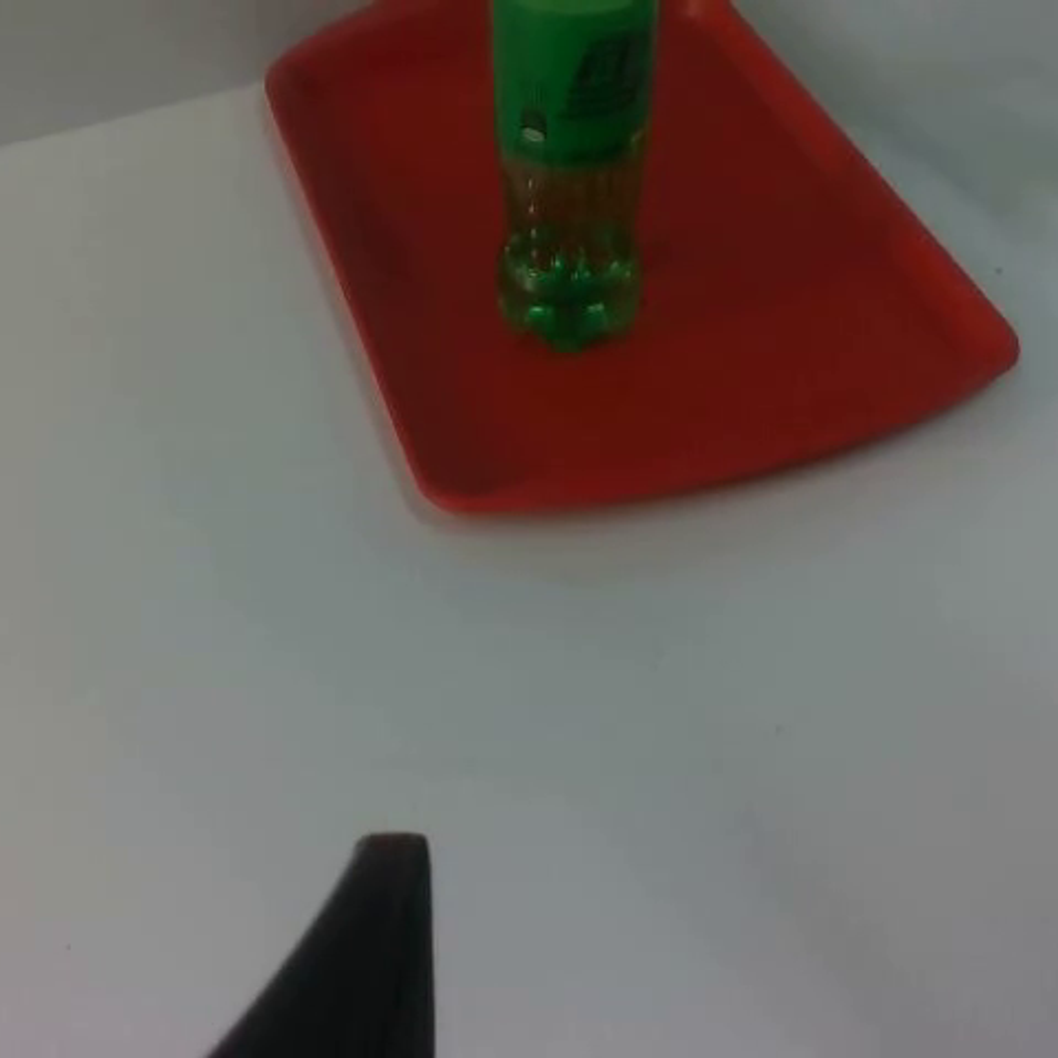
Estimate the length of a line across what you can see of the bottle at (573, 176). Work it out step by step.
Real span ≈ 5.4 cm
Edge pixels: (503, 176), (640, 176)
Span in the image = 640 - 503 = 137 px
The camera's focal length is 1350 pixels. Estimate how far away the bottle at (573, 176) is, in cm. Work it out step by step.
Depth = focal length * real span / span in the image = 1350 * 5.4 / 137 = 53.2 cm
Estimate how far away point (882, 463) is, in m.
0.54
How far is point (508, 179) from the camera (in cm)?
53.9
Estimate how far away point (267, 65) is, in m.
0.73
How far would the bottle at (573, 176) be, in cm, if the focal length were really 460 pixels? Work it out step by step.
Depth = focal length * real span / span in the image = 460 * 5.4 / 137 = 18.1 cm
